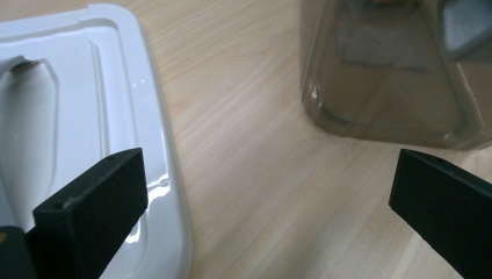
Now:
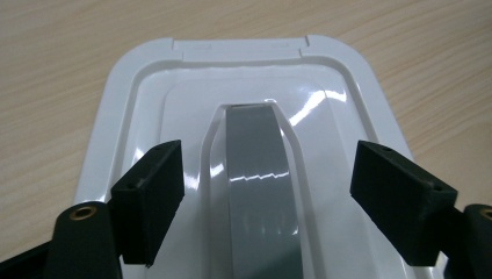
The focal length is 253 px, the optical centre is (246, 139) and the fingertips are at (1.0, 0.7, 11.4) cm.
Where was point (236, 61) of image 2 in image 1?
[18, 34]
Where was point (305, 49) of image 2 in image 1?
[83, 15]
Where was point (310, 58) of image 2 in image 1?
[87, 21]
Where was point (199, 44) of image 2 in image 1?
out of view
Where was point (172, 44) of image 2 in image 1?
out of view
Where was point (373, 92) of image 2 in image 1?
[135, 43]
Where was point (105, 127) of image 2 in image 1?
out of view
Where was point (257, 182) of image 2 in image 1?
out of view
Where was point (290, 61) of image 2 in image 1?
[71, 26]
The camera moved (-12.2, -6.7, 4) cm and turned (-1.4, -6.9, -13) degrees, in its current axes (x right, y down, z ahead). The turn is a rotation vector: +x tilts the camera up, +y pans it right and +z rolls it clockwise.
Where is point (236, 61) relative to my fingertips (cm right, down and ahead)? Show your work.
Match in image 1: (18, 34)
Lens distortion: small
Corrected for the turn = (18, 34) rotated by (1.4, 6.9, 13) degrees = (92, -6)
Disparity in x = 92 - 236 = -144 px
Pixels from centre = 92 - 246 = -154 px
Depth = (focal length × move right - pixels from centre × move ahead) / disparity = (253 × (-12.2) - (-154) × 4) / (-144) = (-3086.6 - (-616)) / (-144) = -2470.6 / (-144) = 17.2 cm
Right of the camera = (x - centre x) × depth / focal length = (236 - 246) × 17.2 / 253 = -0.7 cm
Down from the camera = (y - centre y) × depth / focal length = (61 - 139) × 17.2 / 253 = -5.3 cm
From the fingertips = (right, down, depth) - fingertips = (-0.7, -5.3, 17.2) - (1.0, 0.7, 11.4) = (-1.7, -6.0, 5.8) cm
Between the fingers? no
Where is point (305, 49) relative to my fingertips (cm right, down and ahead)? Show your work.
Match in image 1: (83, 15)
Lens distortion: small
Corrected for the turn = (83, 15) rotated by (1.4, 6.9, 13) degrees = (151, -14)
Disparity in x = 151 - 305 = -154 px
Pixels from centre = 151 - 246 = -95 px
Depth = (focal length × move right - pixels from centre × move ahead) / disparity = (253 × (-12.2) - (-95) × 4) / (-154) = (-3086.6 - (-380)) / (-154) = -2706.6 / (-154) = 17.6 cm
Right of the camera = (x - centre x) × depth / focal length = (305 - 246) × 17.6 / 253 = 4.1 cm
Down from the camera = (y - centre y) × depth / focal length = (49 - 139) × 17.6 / 253 = -6.3 cm
From the fingertips = (right, down, depth) - fingertips = (4.1, -6.3, 17.6) - (1.0, 0.7, 11.4) = (3.1, -7.0, 6.2) cm
Between the fingers? no
